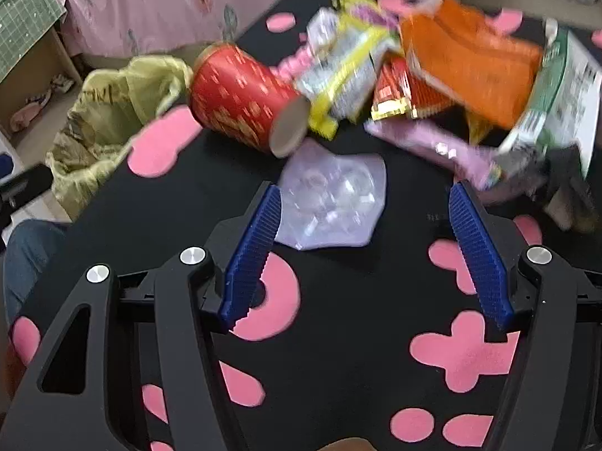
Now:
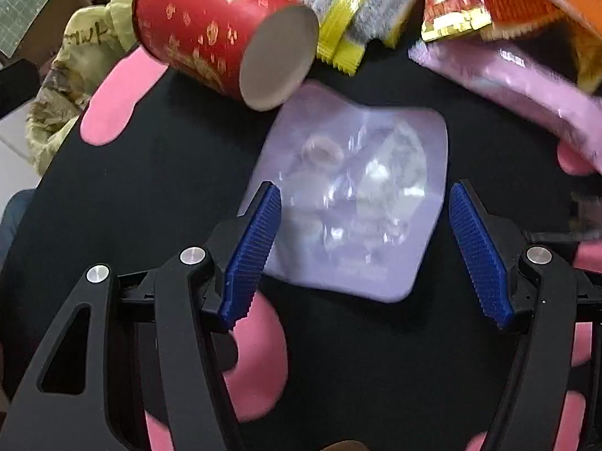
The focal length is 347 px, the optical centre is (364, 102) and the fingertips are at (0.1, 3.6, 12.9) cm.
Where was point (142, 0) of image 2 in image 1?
[200, 82]
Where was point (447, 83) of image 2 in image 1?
[386, 144]
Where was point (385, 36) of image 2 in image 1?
[350, 116]
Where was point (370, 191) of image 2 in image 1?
[342, 200]
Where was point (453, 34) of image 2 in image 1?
[389, 115]
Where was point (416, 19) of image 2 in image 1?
[368, 105]
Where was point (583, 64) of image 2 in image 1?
[472, 128]
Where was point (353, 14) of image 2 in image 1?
[331, 103]
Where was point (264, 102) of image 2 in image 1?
[281, 151]
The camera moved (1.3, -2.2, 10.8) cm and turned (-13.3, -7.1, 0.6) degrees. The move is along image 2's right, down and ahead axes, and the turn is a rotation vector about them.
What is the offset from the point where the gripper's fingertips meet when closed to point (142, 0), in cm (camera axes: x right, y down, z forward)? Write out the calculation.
In image 1: (200, 82)
Lens distortion: too large to triangulate
Depth ≈ 13.9 cm
Right of the camera ≈ -10.9 cm
Down from the camera ≈ -5.0 cm
Offset = (right, down, depth) - fingertips = (-10.9, -5.0, 13.9) - (0.1, 3.6, 12.9) = (-11.0, -8.6, 1.0) cm
Between the fingers? no
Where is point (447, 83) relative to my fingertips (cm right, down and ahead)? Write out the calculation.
In image 1: (386, 144)
Lens distortion: too large to triangulate
Depth ≈ 15.8 cm
Right of the camera = (x - centre x) · depth / focal length = (447 - 364) · 15.8 / 347 = 3.8 cm
Down from the camera = (y - centre y) · depth / focal length = (83 - 102) · 15.8 / 347 = -0.9 cm
Offset = (right, down, depth) - fingertips = (3.8, -0.9, 15.8) - (0.1, 3.6, 12.9) = (3.7, -4.5, 2.9) cm
Between the fingers? no
